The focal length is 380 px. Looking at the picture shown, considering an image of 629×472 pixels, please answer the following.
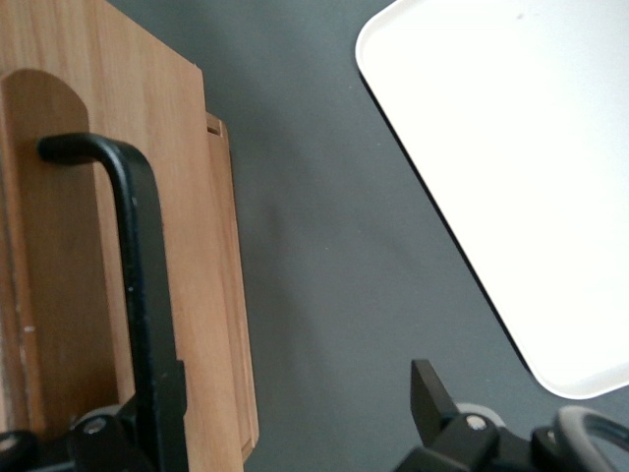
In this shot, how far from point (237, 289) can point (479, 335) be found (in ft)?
0.786

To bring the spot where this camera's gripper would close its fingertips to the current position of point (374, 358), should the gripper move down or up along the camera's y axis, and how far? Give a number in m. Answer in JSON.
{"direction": "down", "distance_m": 0.068}

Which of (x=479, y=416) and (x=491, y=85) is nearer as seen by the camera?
(x=479, y=416)

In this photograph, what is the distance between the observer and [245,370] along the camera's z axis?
0.395 metres

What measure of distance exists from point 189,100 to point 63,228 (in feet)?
0.416

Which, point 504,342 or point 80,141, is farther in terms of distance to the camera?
point 504,342

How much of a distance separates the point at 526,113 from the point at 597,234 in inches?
4.72

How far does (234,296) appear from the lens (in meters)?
0.384

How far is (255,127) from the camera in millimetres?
391

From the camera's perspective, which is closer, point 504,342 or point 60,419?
point 60,419

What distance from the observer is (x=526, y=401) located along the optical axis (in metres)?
0.343

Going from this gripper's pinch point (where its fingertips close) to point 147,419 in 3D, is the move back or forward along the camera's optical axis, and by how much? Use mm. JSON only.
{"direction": "back", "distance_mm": 45}

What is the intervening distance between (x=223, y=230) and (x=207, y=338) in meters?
0.173

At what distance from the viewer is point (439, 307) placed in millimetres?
357

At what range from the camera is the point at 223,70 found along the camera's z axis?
0.396m

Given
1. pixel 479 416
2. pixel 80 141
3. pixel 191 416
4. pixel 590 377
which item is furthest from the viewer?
pixel 590 377

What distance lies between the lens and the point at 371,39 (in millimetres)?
352

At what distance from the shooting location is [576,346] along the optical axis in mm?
328

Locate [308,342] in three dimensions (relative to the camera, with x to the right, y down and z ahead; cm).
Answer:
(-1.1, 11.0, 39.3)

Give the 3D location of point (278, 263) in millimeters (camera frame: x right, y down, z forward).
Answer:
(-42, 28, 395)

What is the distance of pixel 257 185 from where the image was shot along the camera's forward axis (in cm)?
39.6

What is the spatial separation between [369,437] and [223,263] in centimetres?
22.9

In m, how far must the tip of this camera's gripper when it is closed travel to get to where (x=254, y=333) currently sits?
0.266

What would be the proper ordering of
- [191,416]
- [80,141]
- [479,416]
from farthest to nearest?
[191,416] → [80,141] → [479,416]

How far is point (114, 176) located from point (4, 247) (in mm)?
39

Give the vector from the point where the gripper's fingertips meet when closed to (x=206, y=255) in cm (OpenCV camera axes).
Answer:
(-5.8, -4.2, 7.3)

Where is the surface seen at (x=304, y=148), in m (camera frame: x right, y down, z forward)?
(-0.015, -0.088, 0.380)
